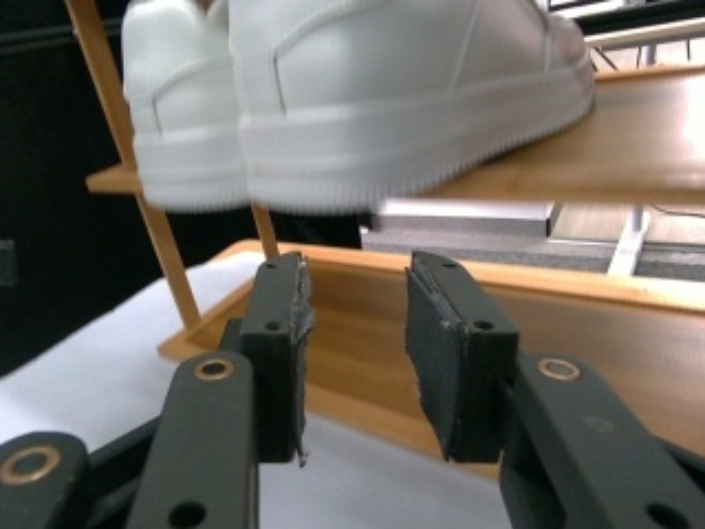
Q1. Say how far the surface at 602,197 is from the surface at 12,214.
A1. Roughly 49.6 inches

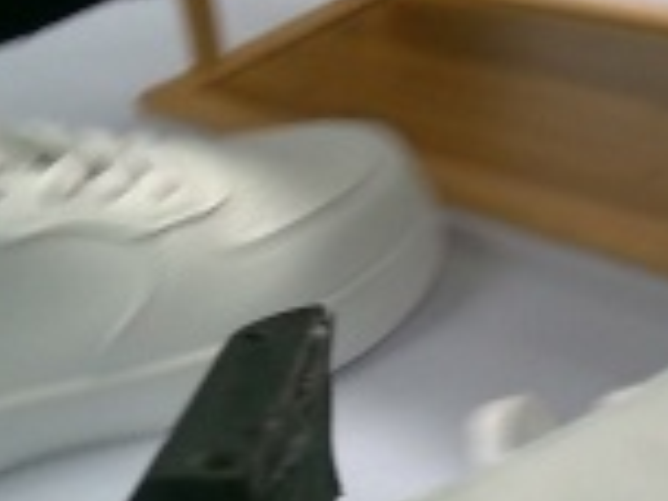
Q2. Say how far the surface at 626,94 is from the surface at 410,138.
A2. Roughly 4.2 inches

